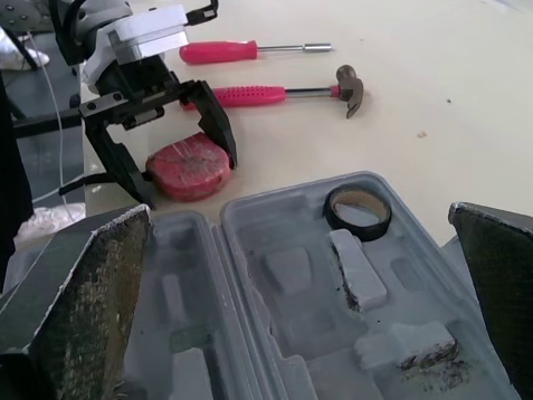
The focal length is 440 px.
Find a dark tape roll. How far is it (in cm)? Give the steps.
Pixel: (349, 194)
Edge pixels: (326, 198), (388, 225)
Size in pixels = sqrt((388 - 326)**2 + (225 - 198)**2) = 68 px
Physical size ~ 4.4 cm
Distance from the camera = focal length * physical size / size in pixels = 440 * 4.4 / 68 = 28.5 cm
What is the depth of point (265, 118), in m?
0.398
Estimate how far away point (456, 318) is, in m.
0.232
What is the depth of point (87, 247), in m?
0.069
